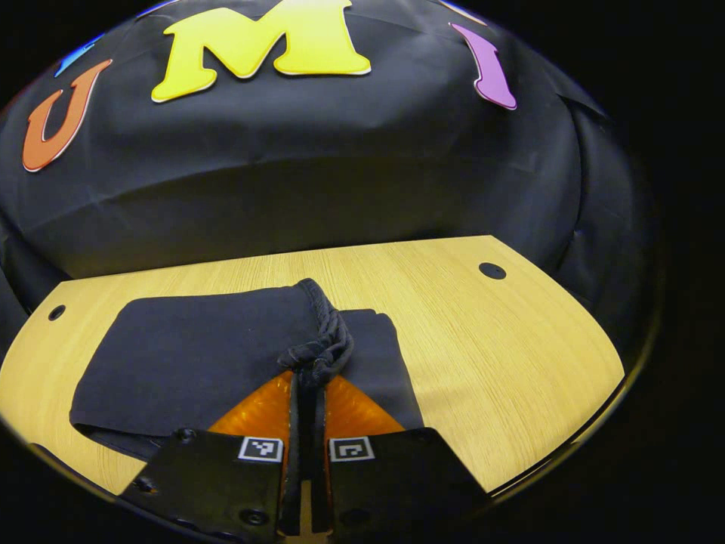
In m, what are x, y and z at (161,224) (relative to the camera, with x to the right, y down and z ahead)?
(-0.324, -0.095, 0.288)

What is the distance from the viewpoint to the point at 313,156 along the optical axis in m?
0.310

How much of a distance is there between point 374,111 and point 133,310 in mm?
482

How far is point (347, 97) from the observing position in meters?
0.259

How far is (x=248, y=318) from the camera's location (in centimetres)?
24.1

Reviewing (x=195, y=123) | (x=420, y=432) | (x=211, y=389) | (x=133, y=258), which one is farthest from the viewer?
(x=133, y=258)

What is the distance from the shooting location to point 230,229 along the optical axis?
0.342m

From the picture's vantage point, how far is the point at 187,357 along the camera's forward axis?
0.180 m

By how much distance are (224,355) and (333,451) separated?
18.1 centimetres

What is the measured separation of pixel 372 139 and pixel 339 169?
77 mm

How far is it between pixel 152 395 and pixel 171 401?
2.6cm

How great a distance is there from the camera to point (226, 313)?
244 millimetres

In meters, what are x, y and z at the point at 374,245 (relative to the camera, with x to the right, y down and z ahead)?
(0.024, -0.055, 0.452)

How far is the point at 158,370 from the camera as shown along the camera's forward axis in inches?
6.11

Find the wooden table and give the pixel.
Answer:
[496, 354]

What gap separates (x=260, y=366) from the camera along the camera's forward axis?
189mm

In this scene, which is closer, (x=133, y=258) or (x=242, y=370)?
(x=242, y=370)

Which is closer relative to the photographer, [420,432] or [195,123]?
[420,432]

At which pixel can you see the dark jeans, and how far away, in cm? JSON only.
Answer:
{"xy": [194, 354], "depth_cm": 18.5}
